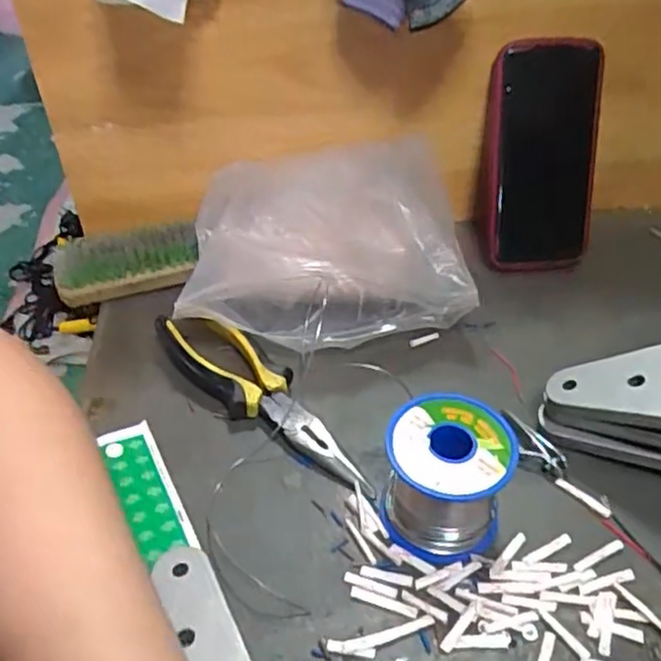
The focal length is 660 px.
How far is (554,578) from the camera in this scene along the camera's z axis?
0.346 m

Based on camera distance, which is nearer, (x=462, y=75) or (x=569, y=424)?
(x=569, y=424)

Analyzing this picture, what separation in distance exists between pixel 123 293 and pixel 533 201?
0.438 meters

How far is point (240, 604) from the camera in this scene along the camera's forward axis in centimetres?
33.4

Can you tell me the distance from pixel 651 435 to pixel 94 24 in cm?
43.2

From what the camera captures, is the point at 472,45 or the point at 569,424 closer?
the point at 569,424

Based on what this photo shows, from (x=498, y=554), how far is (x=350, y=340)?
0.585ft

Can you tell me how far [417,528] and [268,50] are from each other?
0.337 metres

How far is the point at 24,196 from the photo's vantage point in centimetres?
224.9

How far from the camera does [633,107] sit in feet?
1.852

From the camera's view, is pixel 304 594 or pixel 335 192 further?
pixel 335 192

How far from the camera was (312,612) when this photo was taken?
0.334 meters

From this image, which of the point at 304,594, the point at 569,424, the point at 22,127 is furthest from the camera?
the point at 22,127

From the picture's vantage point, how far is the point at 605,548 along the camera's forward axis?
359 mm

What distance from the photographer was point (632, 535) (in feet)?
1.206

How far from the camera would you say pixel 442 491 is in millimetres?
319

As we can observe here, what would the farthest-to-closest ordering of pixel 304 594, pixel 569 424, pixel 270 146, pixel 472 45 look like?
1. pixel 270 146
2. pixel 472 45
3. pixel 569 424
4. pixel 304 594

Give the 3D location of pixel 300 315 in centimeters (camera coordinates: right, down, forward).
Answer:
(-2.2, -1.1, 48.4)

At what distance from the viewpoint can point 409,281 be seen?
455 millimetres

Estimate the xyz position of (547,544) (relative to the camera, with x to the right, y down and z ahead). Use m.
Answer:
(0.118, 0.116, 0.359)

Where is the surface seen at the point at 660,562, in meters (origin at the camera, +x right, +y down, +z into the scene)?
(0.177, 0.124, 0.355)

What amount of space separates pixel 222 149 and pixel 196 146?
2.1 centimetres

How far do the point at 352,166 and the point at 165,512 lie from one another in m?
0.289
